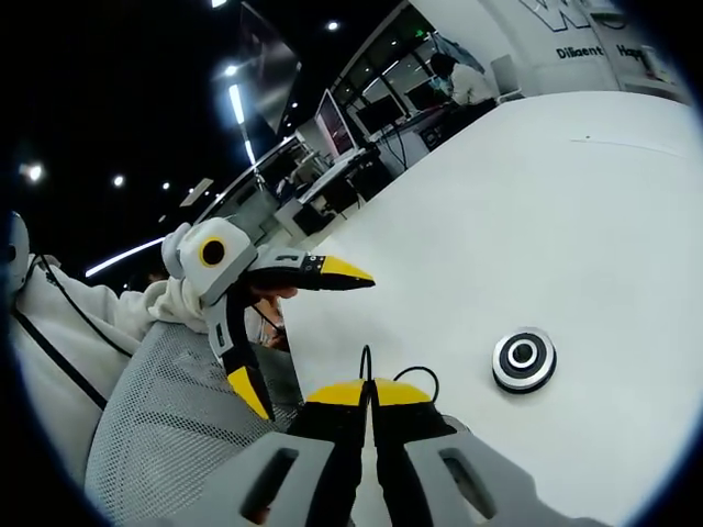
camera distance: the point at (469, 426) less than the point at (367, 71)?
yes
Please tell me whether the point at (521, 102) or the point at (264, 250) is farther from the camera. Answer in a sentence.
The point at (521, 102), it's more distant.
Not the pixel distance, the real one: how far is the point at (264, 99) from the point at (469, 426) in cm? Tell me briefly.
Around 108.1 cm, point to point.
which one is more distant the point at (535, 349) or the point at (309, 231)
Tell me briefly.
Farther: the point at (309, 231)
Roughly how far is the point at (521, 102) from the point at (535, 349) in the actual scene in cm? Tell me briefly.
Best guess: 99.8 cm.
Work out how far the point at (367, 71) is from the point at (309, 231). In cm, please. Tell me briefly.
Estimated: 293.1 cm.
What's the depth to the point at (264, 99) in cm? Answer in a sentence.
That's 69.4 cm.
